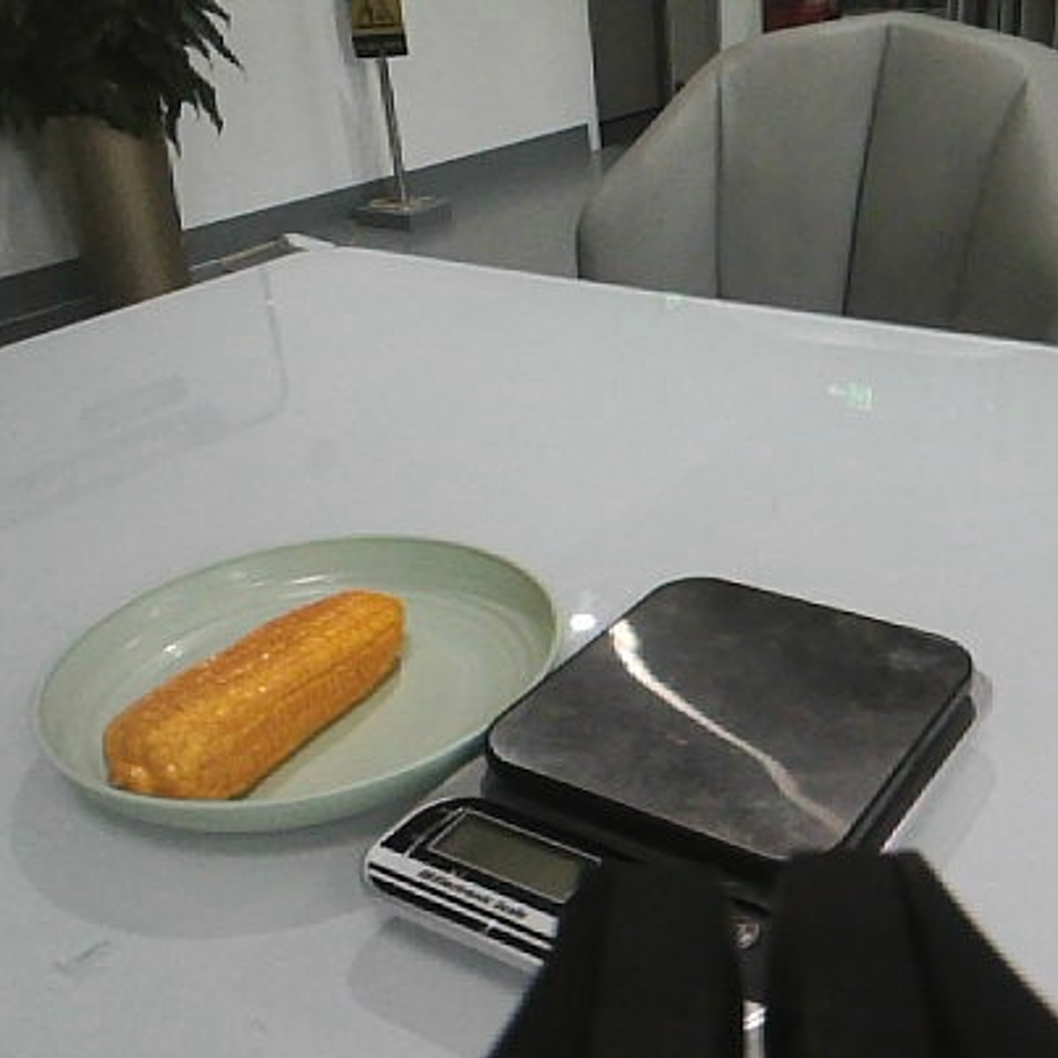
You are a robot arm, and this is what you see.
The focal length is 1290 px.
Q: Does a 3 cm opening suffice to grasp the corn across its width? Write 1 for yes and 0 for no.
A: 0
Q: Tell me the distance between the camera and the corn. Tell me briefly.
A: It's roughly 44.5 cm from the lens.
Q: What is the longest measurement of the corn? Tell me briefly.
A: I'd put the corn at 12.4 cm.
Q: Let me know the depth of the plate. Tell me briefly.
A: 55.6 cm, roughly.
